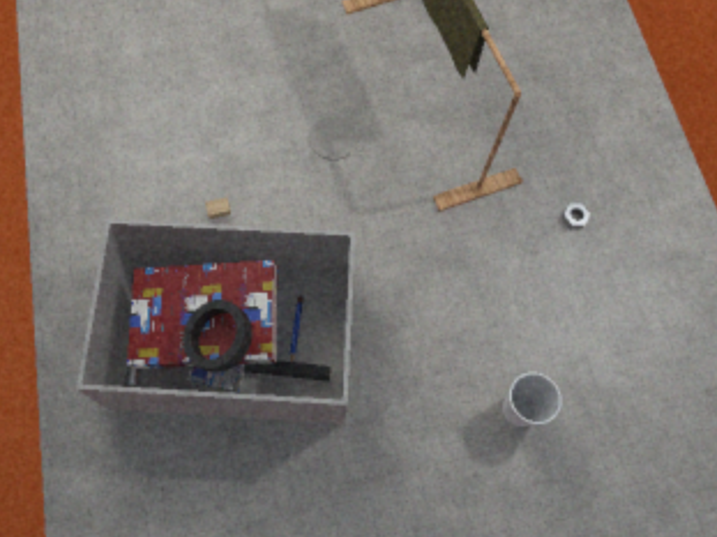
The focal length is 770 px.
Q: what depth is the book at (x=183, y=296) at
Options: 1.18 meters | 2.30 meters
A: 1.18 meters
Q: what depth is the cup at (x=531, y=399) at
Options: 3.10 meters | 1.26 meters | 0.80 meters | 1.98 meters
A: 1.26 meters
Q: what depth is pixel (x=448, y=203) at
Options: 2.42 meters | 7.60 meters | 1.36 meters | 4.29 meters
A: 1.36 meters
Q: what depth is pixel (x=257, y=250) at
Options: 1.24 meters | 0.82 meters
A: 1.24 meters
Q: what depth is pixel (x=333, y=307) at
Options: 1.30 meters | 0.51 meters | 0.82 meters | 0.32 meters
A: 1.30 meters
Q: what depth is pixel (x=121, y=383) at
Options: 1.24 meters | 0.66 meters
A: 1.24 meters
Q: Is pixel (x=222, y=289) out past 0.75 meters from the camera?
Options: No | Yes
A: Yes
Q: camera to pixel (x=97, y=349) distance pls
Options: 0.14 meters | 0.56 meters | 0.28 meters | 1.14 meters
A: 1.14 meters
